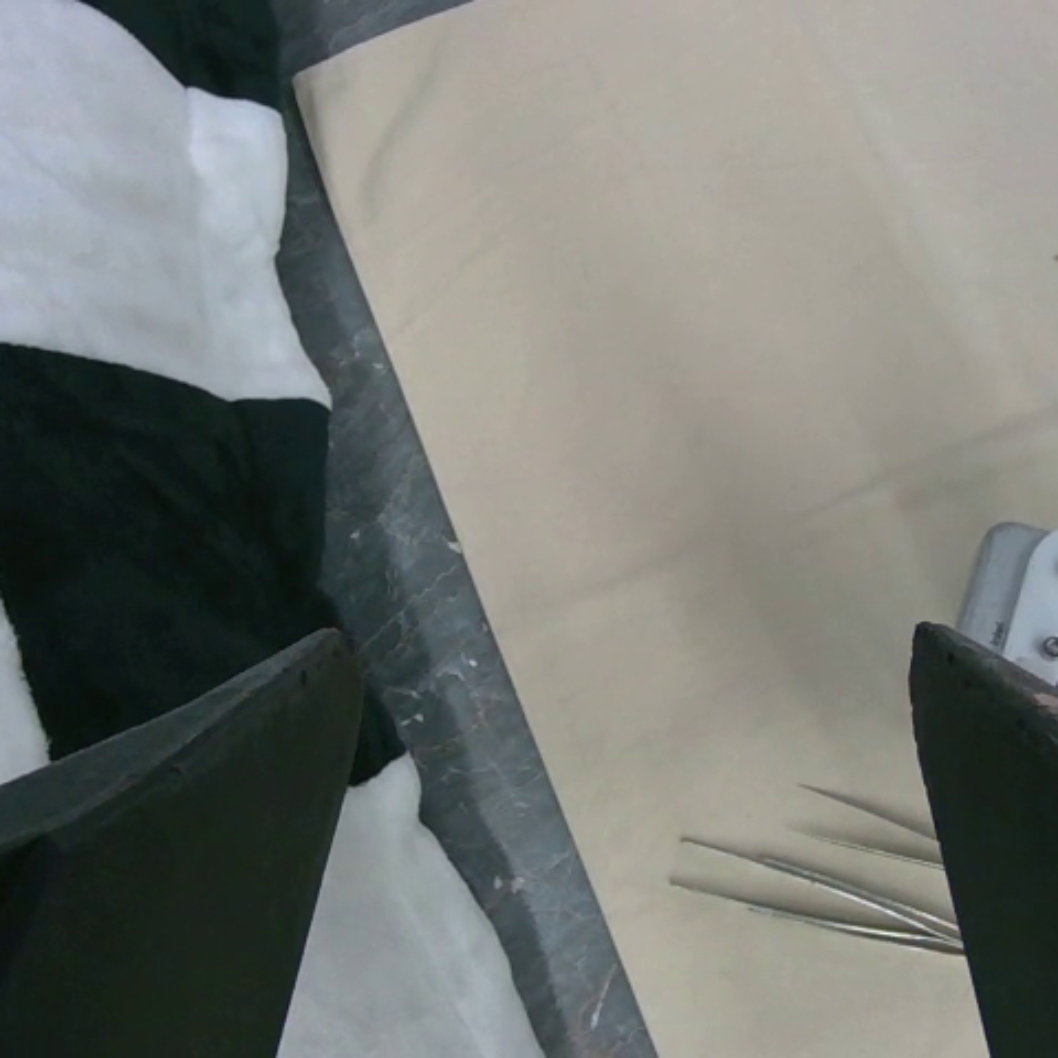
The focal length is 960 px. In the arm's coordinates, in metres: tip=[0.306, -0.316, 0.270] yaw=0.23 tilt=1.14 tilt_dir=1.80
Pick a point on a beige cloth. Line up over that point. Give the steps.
Beige cloth: at (825, 263)
Spot straight below the gripper: (639, 732)
Error right in the picture ≈ 0.086 m
Error up in the picture ≈ 0.208 m
Picture right, in the arm's axes = (cos(yaw), sin(yaw)) = (cos(0.23), sin(0.23)) = (0.974, 0.228)
Picture up, in the arm's axes = (-sin(yaw), cos(yaw)) = (-0.228, 0.974)
Move = error right × picture right + error up × picture up = 0.086 × (0.974, 0.228) + 0.208 × (-0.228, 0.974) = (0.036, 0.222) m
Target = tip + move = (0.306, -0.316) + (0.036, 0.222) = (0.342, -0.094) m
Distance to move = √(0.036² + 0.222²) = 0.225 m
Lined up before the move (within 0.02 m)? 0.225 ≥ 0.02, so no
